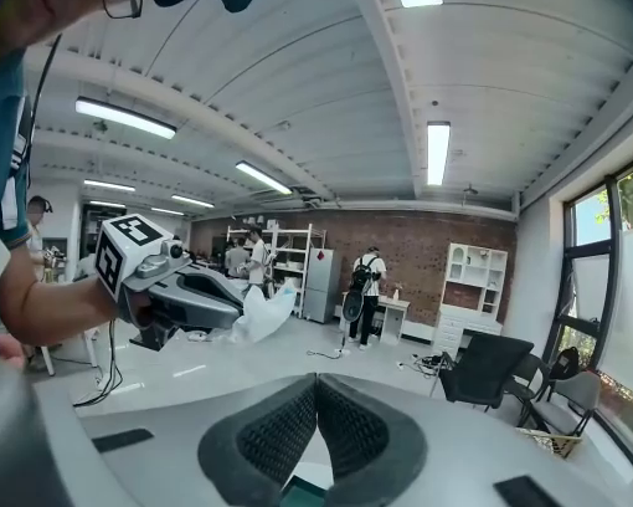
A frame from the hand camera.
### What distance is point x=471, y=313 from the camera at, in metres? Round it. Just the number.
2.6

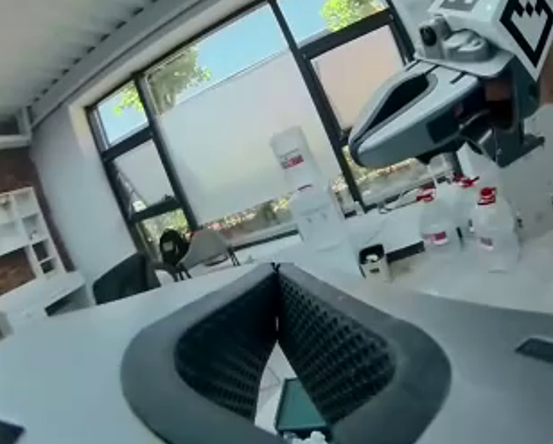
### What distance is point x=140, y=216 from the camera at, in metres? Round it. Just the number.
3.3

